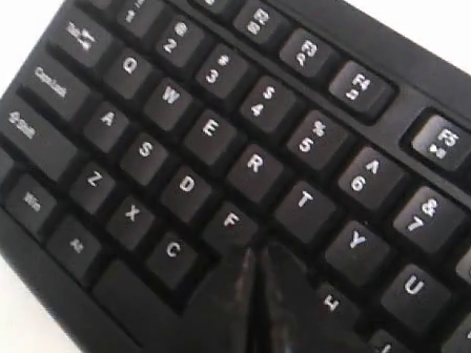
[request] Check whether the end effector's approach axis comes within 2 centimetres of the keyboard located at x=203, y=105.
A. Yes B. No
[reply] B
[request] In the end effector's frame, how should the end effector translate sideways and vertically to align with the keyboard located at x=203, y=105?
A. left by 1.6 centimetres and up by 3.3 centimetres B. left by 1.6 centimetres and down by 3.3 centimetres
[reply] A
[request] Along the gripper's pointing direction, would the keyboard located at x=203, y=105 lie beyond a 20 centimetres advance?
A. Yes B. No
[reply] B
